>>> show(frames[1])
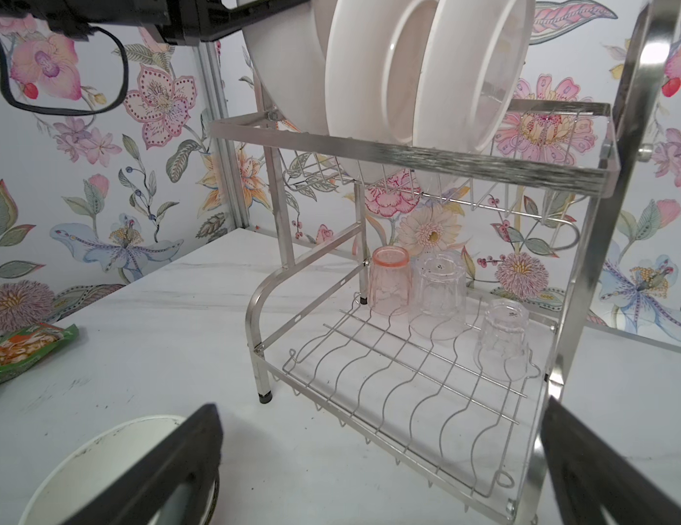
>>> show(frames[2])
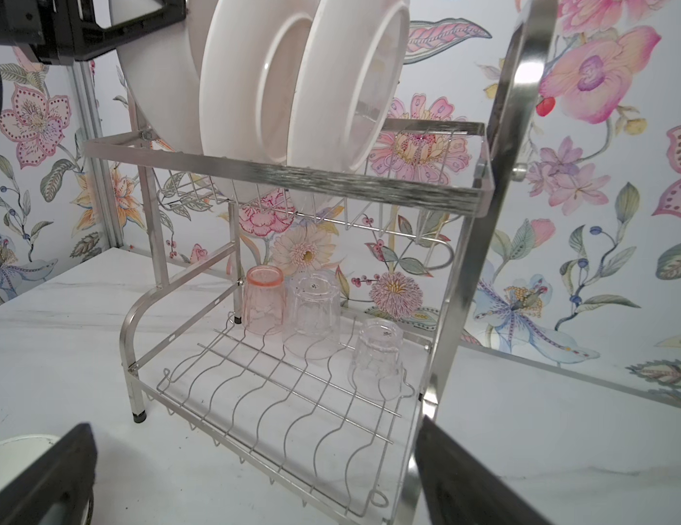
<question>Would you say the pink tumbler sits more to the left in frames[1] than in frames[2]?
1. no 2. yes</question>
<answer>1</answer>
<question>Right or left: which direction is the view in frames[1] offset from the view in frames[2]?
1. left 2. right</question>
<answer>1</answer>
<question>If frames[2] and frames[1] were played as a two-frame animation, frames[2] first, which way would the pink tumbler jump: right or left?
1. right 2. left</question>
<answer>1</answer>
